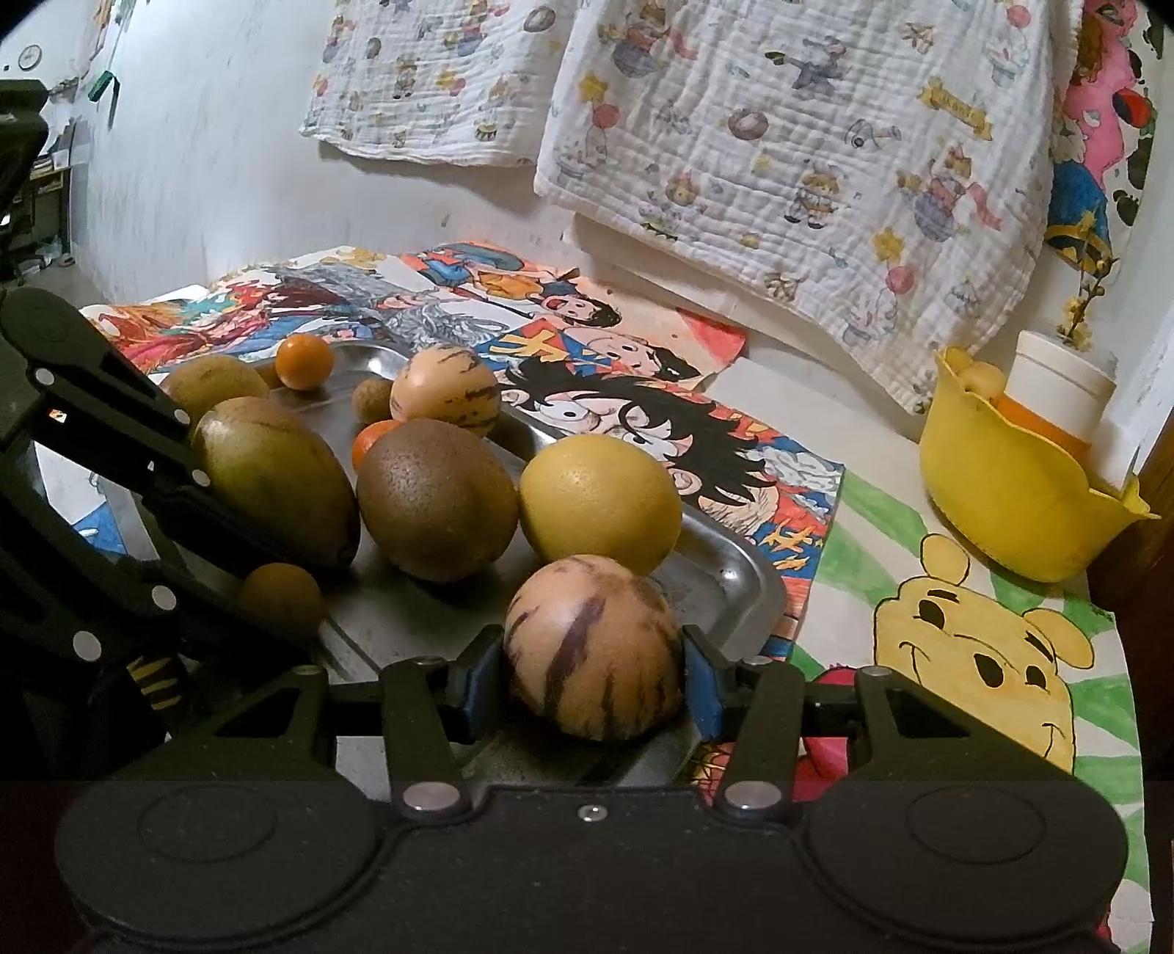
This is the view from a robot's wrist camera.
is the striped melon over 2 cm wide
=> yes
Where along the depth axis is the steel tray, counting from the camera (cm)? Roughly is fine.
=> 22 cm
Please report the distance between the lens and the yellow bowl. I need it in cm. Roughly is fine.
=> 27 cm
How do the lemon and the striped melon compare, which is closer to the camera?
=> the striped melon
